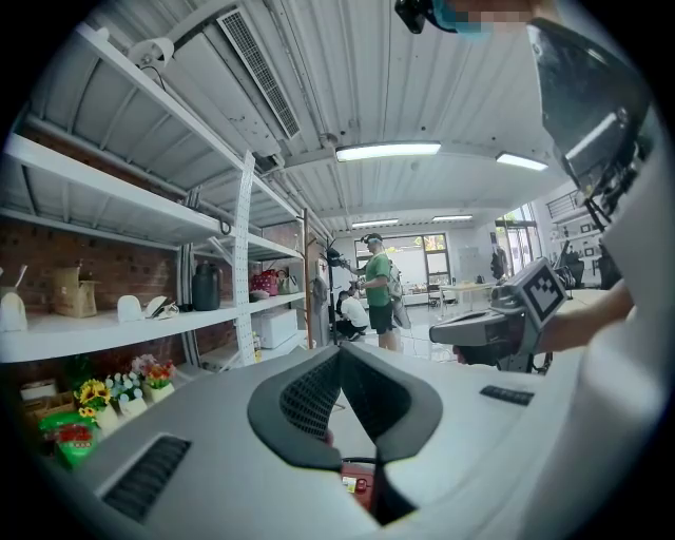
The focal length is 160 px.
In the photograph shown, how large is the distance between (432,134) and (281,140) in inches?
76.37

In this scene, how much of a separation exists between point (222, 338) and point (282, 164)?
206.7cm

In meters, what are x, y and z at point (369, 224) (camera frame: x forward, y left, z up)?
(3.944, -0.767, 1.186)

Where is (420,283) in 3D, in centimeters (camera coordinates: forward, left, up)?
(506.2, -273.8, -43.9)

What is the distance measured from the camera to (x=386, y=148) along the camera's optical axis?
1397 mm

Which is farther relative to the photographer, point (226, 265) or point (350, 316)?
point (350, 316)

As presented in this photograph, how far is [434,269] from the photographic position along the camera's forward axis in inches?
193.01

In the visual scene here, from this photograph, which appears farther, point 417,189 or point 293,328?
point 417,189

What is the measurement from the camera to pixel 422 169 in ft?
7.53

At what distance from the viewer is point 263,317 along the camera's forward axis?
3.823ft

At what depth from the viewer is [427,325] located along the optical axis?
3129 mm

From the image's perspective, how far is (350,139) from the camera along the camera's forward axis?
1687mm

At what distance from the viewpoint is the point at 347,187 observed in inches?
112.09

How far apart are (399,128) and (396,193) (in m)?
1.74

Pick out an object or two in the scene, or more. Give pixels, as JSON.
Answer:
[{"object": "vacuum cleaner", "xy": [361, 486]}]

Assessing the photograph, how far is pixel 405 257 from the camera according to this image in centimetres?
519.4

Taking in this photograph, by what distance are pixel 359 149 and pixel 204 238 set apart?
5.261ft

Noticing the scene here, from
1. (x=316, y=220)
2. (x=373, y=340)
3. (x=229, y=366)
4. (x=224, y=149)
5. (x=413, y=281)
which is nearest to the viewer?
(x=224, y=149)
